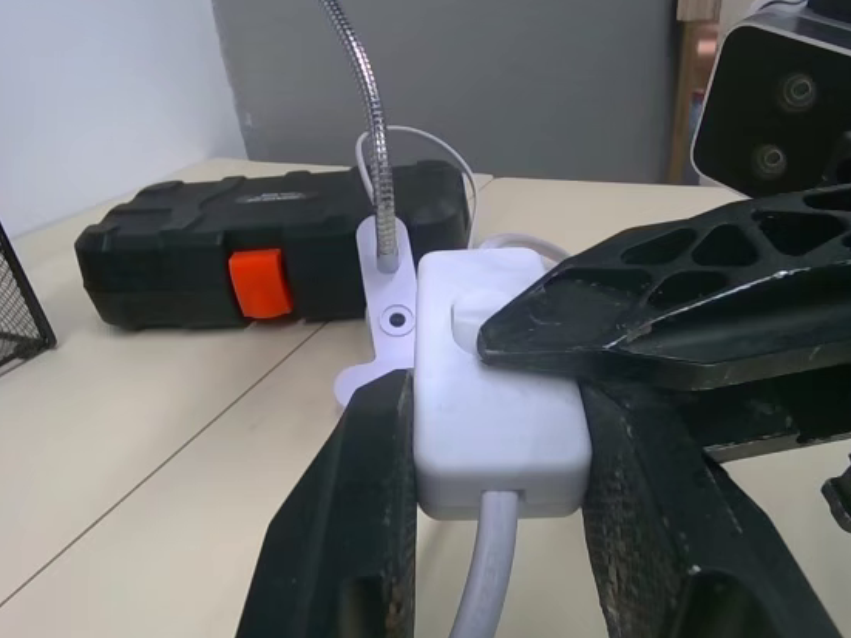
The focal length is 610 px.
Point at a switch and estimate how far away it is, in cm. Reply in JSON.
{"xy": [495, 376], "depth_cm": 8.8}
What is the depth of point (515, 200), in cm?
53.3
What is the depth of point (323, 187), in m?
0.411
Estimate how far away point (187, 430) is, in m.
0.302
